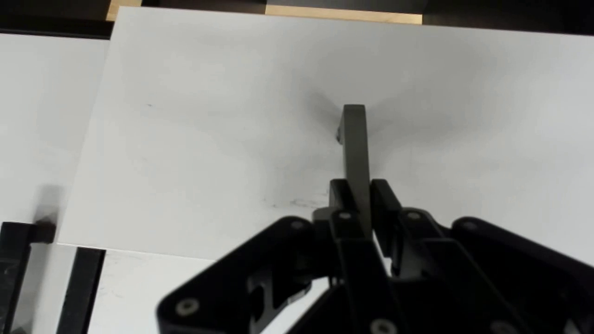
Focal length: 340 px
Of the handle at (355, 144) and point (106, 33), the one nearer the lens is the handle at (355, 144).
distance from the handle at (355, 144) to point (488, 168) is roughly 9 centimeters
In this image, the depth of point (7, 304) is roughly 22 centimeters.
